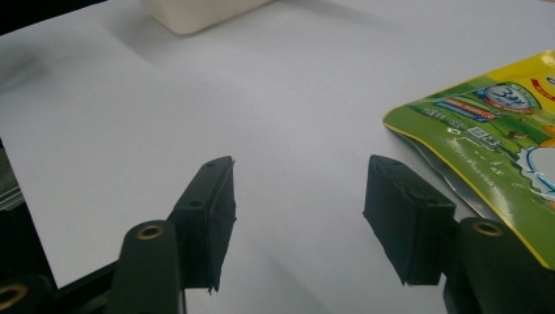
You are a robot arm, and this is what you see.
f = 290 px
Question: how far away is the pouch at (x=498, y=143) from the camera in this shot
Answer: Around 15.7 cm.

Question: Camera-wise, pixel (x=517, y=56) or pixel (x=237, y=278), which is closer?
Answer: Pixel (x=237, y=278), I think.

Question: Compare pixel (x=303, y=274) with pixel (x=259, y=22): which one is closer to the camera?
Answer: Pixel (x=303, y=274), it seems.

